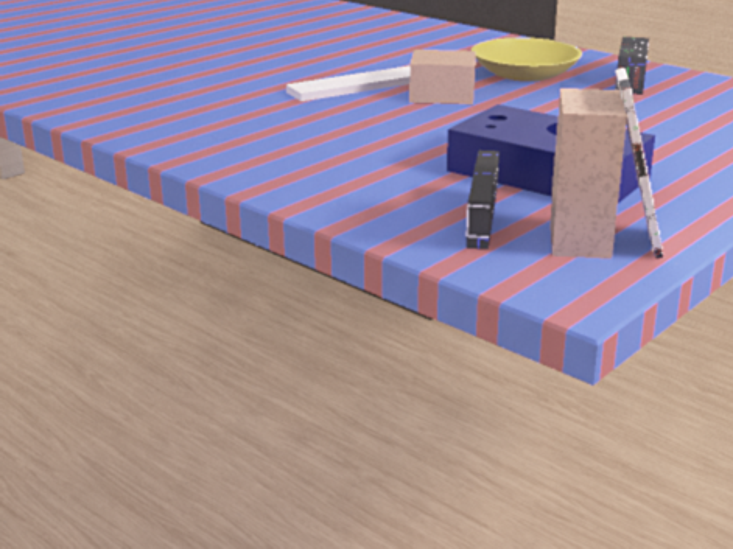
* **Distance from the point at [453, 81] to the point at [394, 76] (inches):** 3.4 in
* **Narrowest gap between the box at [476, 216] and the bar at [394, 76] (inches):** 10.9 in
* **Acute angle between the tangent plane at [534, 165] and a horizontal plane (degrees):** 90°
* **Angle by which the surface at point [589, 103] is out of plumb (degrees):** 90°
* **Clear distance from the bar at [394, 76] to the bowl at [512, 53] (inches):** 0.8 in
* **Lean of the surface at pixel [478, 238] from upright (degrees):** 0°
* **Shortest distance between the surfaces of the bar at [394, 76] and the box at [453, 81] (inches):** 0.5 in
